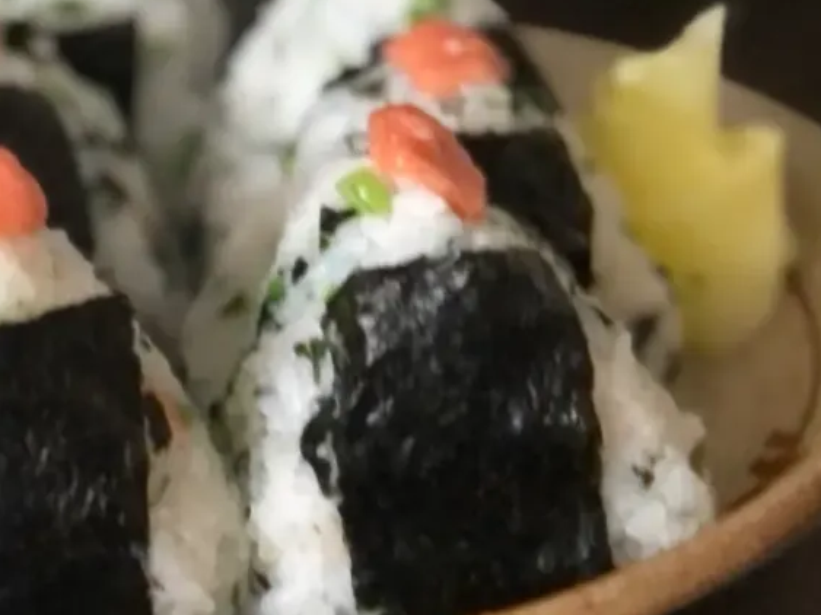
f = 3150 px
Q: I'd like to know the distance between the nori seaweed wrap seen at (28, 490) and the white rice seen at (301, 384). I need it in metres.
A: 0.045 metres
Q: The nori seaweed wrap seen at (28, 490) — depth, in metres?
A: 0.420 metres
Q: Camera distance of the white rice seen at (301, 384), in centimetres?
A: 44.2 centimetres
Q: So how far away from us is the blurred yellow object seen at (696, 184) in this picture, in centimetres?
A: 50.2 centimetres
